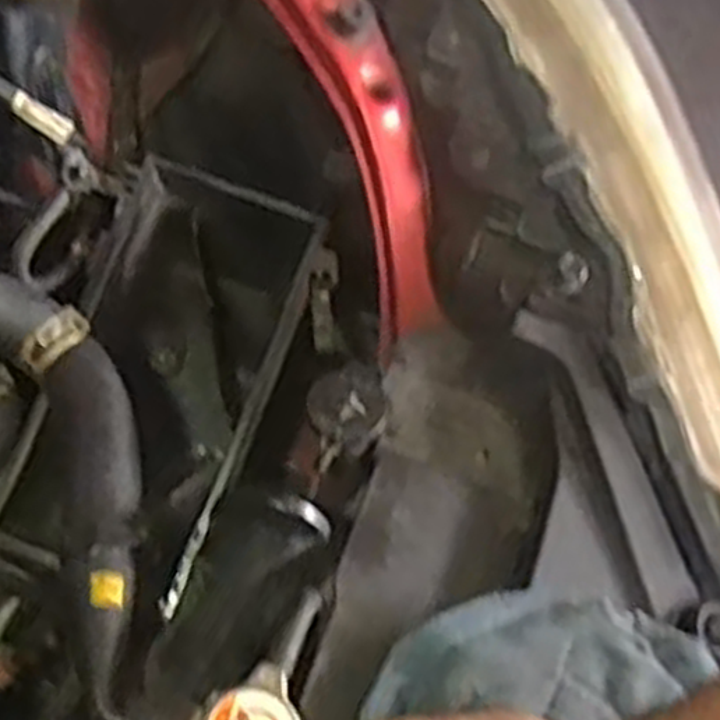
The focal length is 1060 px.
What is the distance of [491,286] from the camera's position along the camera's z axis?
0.600m

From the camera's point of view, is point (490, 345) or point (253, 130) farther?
point (253, 130)

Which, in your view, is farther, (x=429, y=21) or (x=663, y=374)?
(x=429, y=21)

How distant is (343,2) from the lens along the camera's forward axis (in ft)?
1.989

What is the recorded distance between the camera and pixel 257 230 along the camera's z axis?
660 mm

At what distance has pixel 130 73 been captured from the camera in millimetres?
777

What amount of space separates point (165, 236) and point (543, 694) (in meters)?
0.442

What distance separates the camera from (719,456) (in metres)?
0.539

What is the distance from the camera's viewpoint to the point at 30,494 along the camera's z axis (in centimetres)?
61.1

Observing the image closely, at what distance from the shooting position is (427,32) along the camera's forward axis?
0.627 m

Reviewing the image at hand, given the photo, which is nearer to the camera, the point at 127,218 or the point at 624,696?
the point at 624,696

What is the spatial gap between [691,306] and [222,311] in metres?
0.319

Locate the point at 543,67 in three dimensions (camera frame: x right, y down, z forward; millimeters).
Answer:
(100, -162, 604)

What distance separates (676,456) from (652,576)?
60mm

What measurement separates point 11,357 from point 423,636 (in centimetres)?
28.8

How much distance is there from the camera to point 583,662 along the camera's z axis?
0.481 metres

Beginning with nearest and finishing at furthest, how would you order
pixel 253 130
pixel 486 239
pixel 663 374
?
pixel 663 374
pixel 486 239
pixel 253 130

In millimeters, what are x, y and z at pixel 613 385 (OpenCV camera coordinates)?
(125, 13, 547)

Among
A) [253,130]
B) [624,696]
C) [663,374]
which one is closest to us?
[624,696]

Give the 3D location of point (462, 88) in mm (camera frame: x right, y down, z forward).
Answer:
(56, -154, 611)

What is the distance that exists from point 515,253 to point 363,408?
12.5cm

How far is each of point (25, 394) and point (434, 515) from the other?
0.249 metres

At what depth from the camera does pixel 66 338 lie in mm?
590
